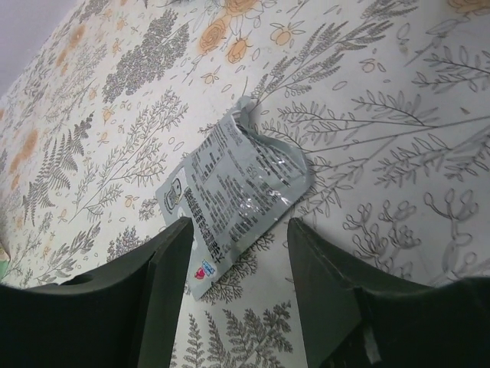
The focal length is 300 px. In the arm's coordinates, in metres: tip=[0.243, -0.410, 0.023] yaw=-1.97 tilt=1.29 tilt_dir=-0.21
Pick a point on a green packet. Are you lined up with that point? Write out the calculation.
Green packet: pixel (235, 185)
Going straight down, the gripper lands at: (247, 228)
Offset right in the picture ≈ -0.005 m
Offset up in the picture ≈ 0.023 m
Picture right, in the arm's axes = (cos(yaw), sin(yaw)) = (cos(-1.97), sin(-1.97)) = (-0.389, -0.921)
Picture up, in the arm's axes = (-sin(yaw), cos(yaw)) = (0.921, -0.389)
Move = offset right × picture right + offset up × picture up = -0.005 × (-0.389, -0.921) + 0.023 × (0.921, -0.389) = (0.023, -0.004) m
Target = tip + move = (0.243, -0.410) + (0.023, -0.004) = (0.266, -0.414) m
Distance to move = √(0.023² + (-0.004)²) = 0.023 m
Lined up (within 0.02 m)? 0.023 ≥ 0.02, so no
